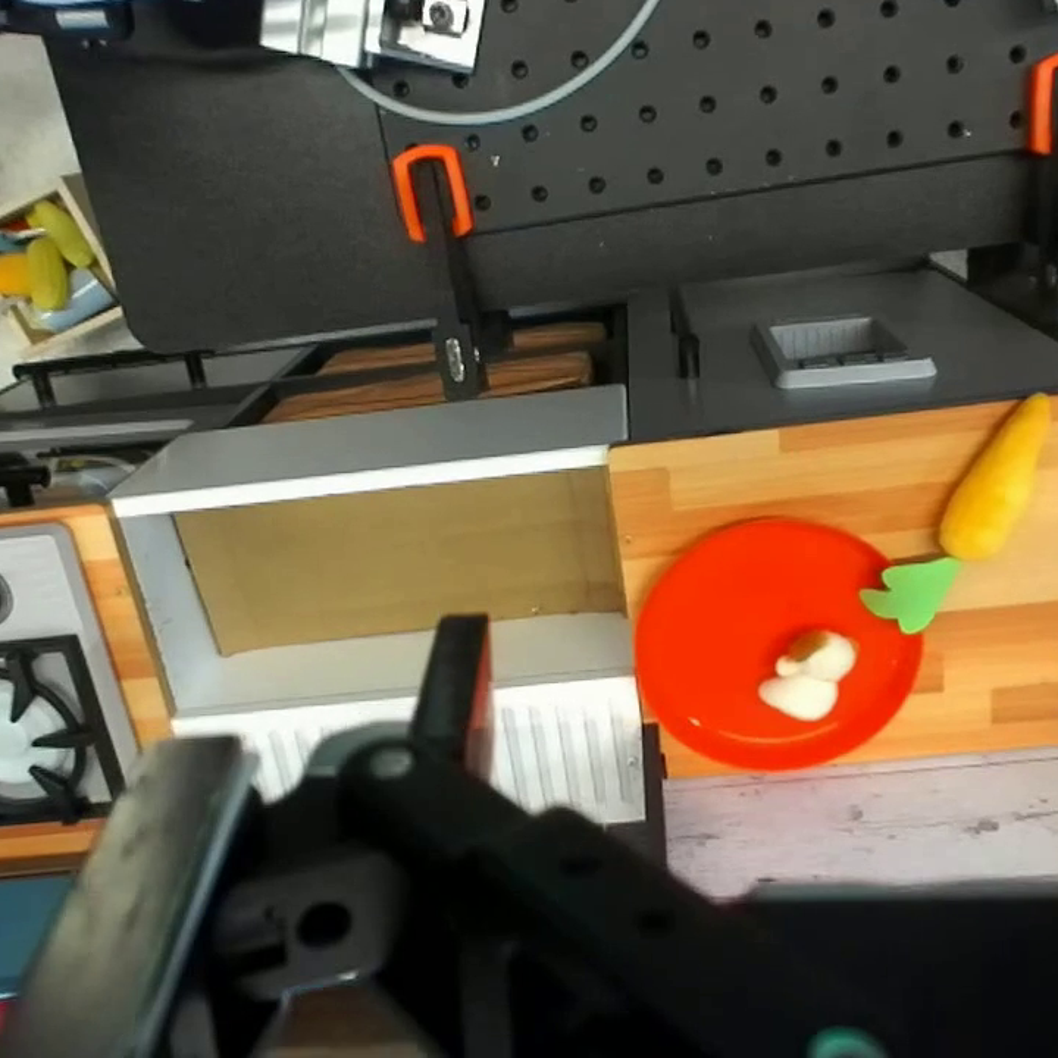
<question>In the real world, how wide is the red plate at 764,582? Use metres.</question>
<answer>0.158 metres</answer>
